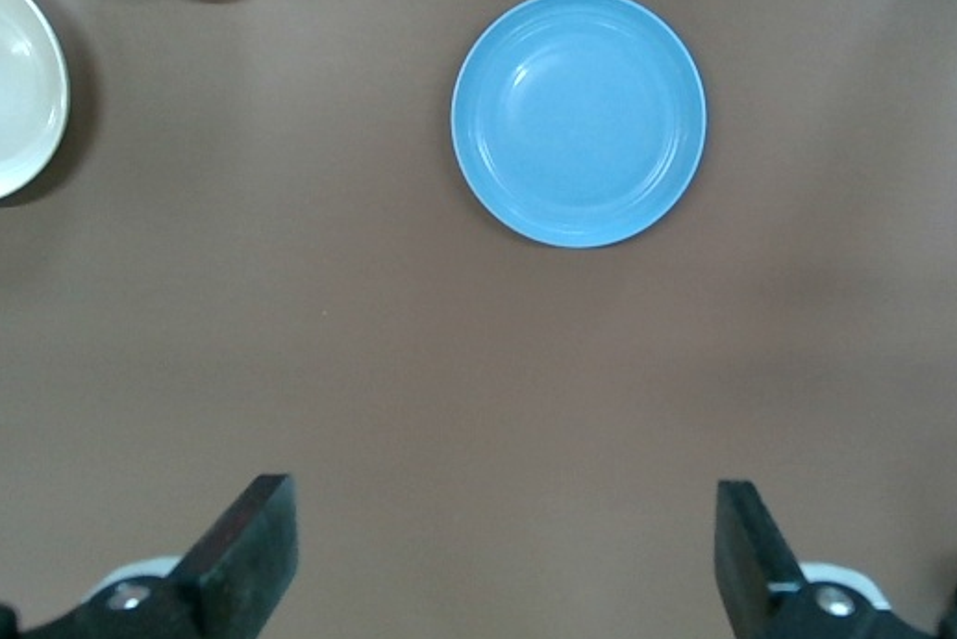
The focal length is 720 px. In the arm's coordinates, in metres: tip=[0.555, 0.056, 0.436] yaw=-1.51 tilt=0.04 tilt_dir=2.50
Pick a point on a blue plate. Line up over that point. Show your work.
Blue plate: at (578, 99)
Spot straight below the gripper: (555, 233)
Offset right in the image ≈ 0.020 m
Offset up in the image ≈ 0.107 m
Image right, in the arm's axes = (cos(yaw), sin(yaw)) = (cos(-1.51), sin(-1.51)) = (0.061, -0.998)
Image up, in the arm's axes = (-sin(yaw), cos(yaw)) = (0.998, 0.061)
Move = offset right * image right + offset up * image up = 0.020 * (0.061, -0.998) + 0.107 * (0.998, 0.061) = (0.108, -0.013) m
Target = tip + move = (0.555, 0.056) + (0.108, -0.013) = (0.663, 0.043) m
Length of the move = sqrt(0.108^2 + (-0.013)^2) = 0.109 m
Lined up already (within 0.02 m)? 0.109 >= 0.02, so no
